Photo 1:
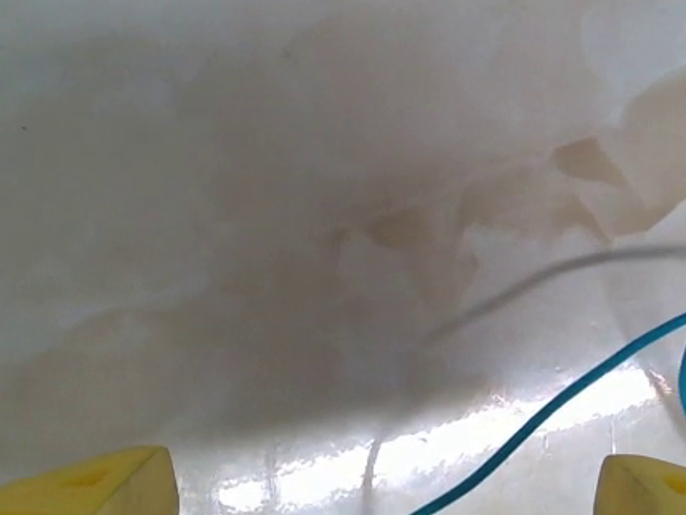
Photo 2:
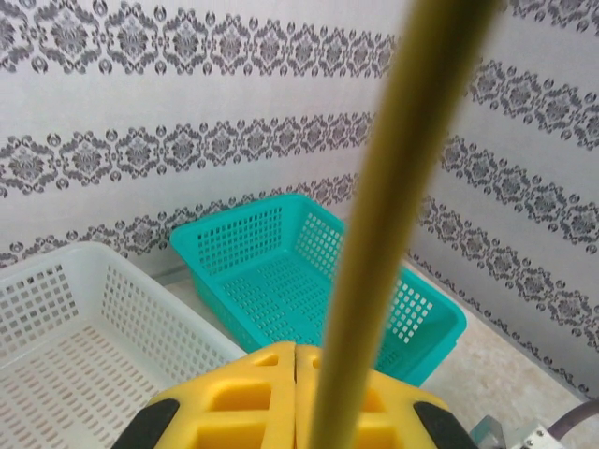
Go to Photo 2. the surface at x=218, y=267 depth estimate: 58.4 centimetres
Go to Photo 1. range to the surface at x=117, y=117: 10.2 centimetres
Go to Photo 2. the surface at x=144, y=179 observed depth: 49.1 centimetres
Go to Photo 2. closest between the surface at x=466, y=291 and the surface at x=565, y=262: the surface at x=565, y=262
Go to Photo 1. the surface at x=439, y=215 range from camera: 11.1 centimetres
